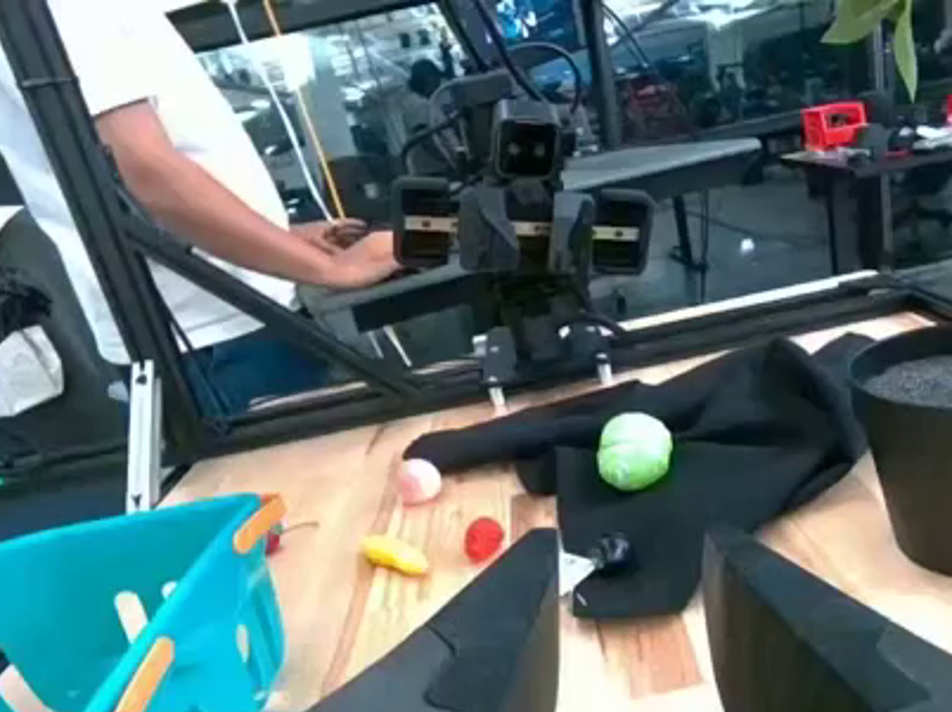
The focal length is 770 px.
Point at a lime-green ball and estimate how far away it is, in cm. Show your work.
Location: (635, 436)
Edge pixels: (634, 415), (634, 490)
Span in pixels = 490 - 415 = 75 px
Physical span ≈ 5.1 cm
Depth = focal length · physical span / span in pixels = 770 · 5.1 / 75 = 52.4 cm
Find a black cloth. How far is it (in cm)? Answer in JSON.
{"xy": [756, 412], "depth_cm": 53.8}
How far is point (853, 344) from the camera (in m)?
0.646
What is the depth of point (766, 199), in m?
3.297
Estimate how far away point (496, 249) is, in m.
0.520
